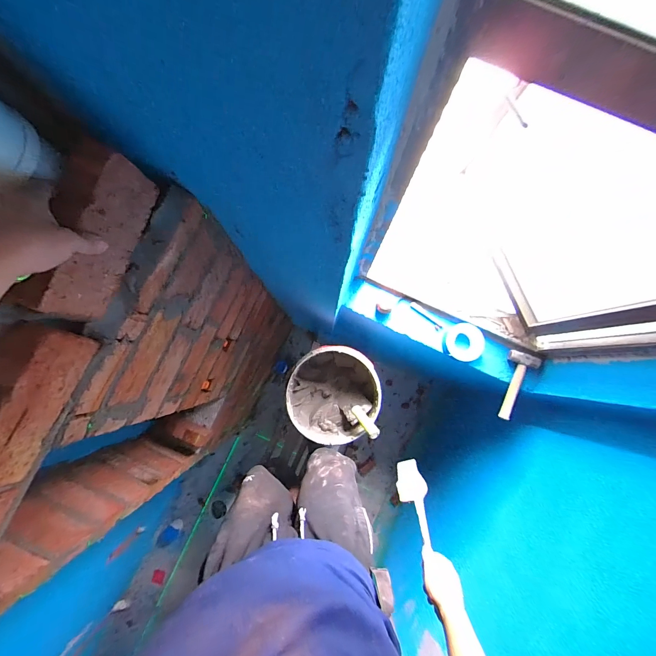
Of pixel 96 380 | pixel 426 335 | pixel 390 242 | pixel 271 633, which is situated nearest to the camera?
pixel 271 633

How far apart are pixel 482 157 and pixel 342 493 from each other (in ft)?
3.727

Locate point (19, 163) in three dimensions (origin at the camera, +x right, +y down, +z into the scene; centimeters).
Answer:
(-33.4, -17.8, 34.1)

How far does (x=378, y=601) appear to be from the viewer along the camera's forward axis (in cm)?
49.8

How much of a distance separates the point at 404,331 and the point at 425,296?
53.2 cm

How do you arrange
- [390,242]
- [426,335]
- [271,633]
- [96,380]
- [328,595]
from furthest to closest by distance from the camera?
[390,242] → [426,335] → [96,380] → [328,595] → [271,633]

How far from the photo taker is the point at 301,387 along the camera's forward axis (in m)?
1.150

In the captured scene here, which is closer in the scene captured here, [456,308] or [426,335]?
[426,335]

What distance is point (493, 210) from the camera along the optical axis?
1.108m

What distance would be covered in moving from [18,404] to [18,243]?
20.9 cm

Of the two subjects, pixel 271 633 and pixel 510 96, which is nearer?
pixel 271 633

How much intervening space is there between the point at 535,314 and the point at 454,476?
1011 millimetres

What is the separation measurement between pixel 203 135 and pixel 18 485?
57.0 centimetres

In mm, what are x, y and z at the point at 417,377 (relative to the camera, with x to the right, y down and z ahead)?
(512, 283, 1793)

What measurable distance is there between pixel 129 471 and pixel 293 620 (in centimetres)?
92.0

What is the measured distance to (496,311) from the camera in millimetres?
1182

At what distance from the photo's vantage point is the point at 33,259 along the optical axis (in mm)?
320

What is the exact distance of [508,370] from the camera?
1.114 meters

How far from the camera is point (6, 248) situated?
0.996 ft

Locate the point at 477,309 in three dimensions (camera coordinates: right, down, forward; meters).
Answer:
(0.617, -0.074, 1.296)

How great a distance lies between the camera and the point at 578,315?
854 mm

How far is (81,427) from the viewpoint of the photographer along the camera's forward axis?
20.54 inches

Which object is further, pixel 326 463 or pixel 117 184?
pixel 326 463
